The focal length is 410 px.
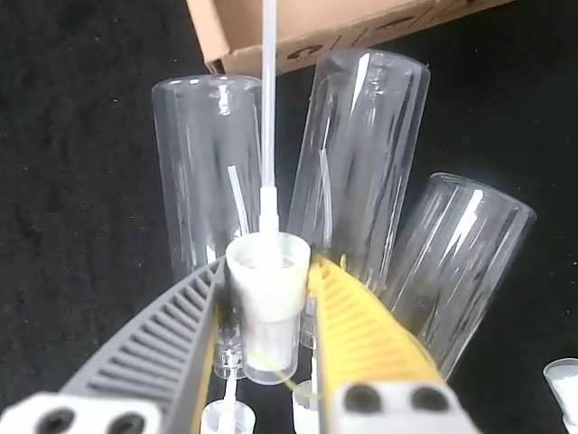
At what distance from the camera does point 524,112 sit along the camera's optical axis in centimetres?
18.5

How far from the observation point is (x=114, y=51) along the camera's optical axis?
0.180 m

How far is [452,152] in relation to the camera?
18.6 cm

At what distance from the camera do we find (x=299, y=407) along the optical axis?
0.603ft

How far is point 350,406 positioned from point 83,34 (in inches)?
7.15

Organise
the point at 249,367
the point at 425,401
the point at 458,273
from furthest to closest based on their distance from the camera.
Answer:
the point at 458,273
the point at 249,367
the point at 425,401

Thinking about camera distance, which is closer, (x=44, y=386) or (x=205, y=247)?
(x=205, y=247)

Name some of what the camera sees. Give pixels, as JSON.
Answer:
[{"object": "cardboard box", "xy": [298, 32]}]

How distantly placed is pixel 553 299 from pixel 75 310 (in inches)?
8.70

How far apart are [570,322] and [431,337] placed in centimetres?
8.1

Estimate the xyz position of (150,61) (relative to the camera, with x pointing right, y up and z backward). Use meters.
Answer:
(-0.057, 0.066, -0.180)

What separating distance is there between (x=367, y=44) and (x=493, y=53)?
0.059 metres

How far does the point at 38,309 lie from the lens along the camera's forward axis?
0.611ft

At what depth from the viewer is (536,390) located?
0.197m

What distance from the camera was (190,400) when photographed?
0.087m

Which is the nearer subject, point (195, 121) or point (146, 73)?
point (195, 121)

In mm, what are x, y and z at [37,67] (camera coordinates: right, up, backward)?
(-106, 63, -180)

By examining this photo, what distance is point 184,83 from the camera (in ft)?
0.464
